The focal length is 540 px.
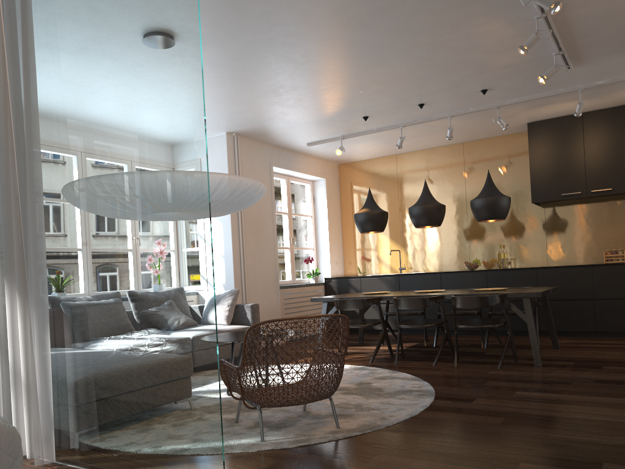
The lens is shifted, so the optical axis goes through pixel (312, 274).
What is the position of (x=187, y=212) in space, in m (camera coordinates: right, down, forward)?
(-0.55, -0.27, 2.37)

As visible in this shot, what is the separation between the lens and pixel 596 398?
3.68 m

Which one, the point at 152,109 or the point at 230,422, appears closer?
the point at 152,109

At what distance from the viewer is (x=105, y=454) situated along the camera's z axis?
107 inches

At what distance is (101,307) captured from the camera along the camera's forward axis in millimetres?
2703

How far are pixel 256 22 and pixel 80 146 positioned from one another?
181 centimetres

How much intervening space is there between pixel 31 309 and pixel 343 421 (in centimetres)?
192

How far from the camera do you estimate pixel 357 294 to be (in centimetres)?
668

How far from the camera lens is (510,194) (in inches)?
302

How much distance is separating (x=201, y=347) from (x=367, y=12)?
110 inches

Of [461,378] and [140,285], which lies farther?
[461,378]

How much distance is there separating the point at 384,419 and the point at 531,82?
4.00 m

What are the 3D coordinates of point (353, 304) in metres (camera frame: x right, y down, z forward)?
(0.42, 0.31, 5.64)

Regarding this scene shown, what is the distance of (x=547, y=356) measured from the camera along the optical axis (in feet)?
17.7

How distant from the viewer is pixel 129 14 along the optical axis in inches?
99.6

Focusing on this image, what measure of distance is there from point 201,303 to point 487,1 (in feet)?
9.91

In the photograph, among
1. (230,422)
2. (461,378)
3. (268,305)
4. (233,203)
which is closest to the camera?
(230,422)

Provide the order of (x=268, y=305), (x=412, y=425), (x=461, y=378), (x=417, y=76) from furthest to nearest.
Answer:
(x=268, y=305) → (x=417, y=76) → (x=461, y=378) → (x=412, y=425)

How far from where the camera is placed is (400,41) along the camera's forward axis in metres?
4.37

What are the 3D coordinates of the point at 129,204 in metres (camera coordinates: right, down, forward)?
(-0.87, -0.33, 2.57)

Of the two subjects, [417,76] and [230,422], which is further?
[417,76]

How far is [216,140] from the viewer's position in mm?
6844

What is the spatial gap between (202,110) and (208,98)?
3392 millimetres
